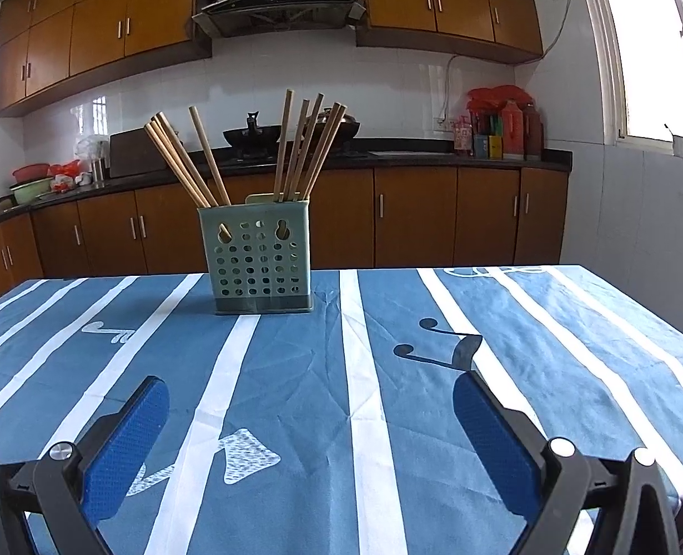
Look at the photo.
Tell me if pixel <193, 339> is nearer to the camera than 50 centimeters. yep
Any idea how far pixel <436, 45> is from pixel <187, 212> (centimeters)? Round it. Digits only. 176
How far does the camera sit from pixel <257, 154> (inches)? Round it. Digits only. 67
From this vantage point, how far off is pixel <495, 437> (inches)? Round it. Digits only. 3
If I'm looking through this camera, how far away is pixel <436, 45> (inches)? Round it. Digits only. 67
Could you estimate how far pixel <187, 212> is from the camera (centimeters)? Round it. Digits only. 150
